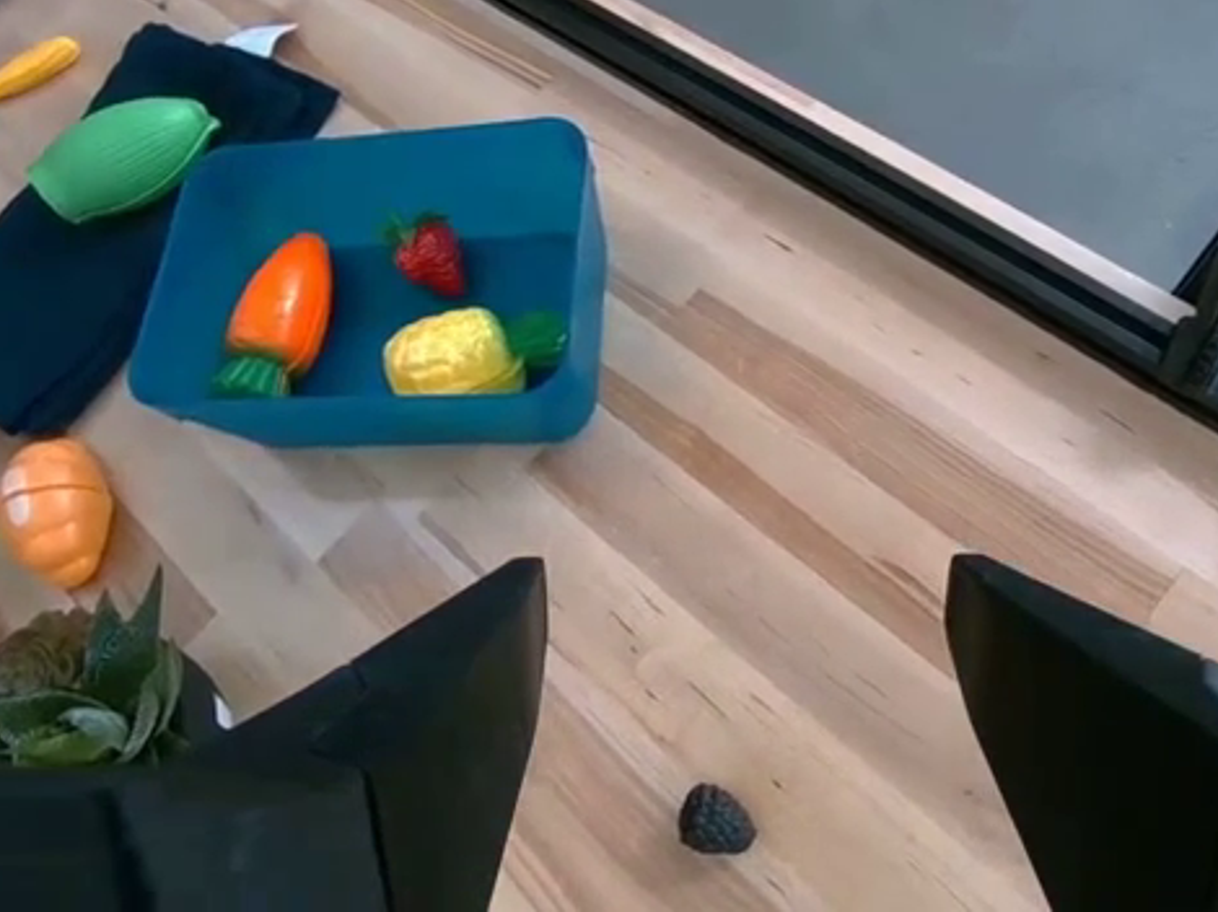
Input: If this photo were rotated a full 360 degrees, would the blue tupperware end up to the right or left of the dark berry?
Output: Left
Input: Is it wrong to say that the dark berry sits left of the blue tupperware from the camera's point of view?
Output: Yes
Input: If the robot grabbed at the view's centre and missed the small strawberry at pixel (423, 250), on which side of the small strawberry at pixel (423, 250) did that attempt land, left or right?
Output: Right
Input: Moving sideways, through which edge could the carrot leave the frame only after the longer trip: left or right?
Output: Right
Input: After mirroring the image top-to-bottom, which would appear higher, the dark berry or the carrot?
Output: The dark berry
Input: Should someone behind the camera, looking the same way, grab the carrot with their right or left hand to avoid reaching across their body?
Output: Left
